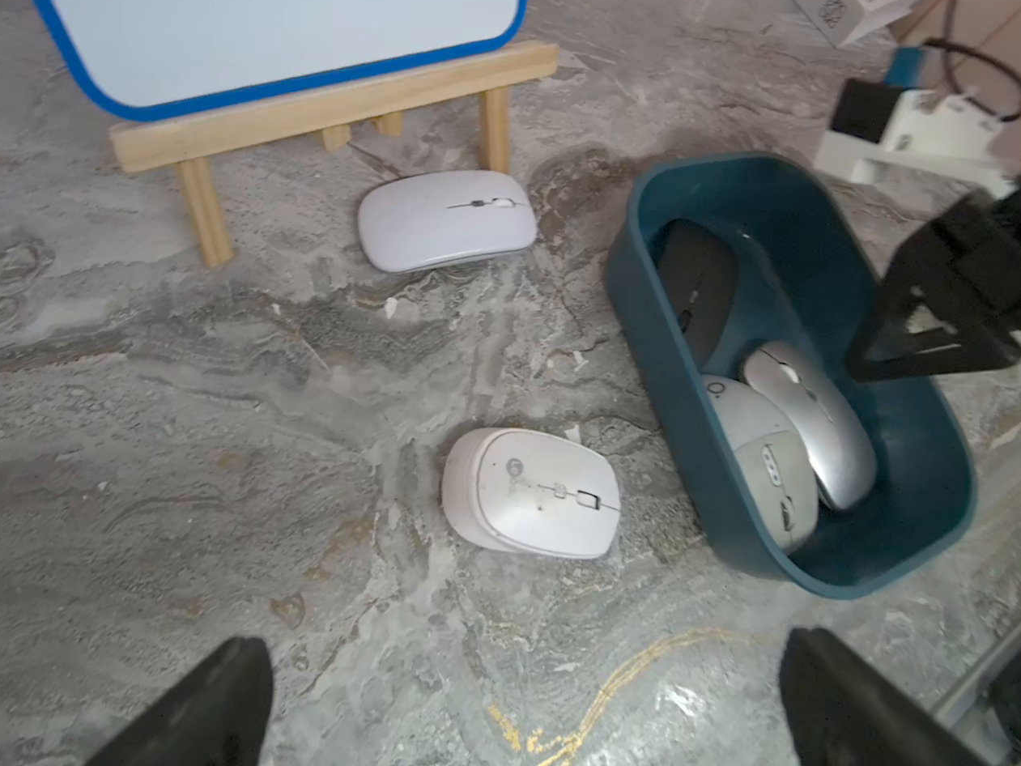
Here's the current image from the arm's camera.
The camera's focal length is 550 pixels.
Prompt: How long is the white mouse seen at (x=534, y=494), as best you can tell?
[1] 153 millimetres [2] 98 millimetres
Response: [2]

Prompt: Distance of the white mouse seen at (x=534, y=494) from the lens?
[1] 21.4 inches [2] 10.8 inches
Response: [2]

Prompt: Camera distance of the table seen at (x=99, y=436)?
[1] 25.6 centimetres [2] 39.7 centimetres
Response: [1]

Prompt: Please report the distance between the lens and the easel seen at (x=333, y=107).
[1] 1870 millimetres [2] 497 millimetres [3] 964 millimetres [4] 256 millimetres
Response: [4]

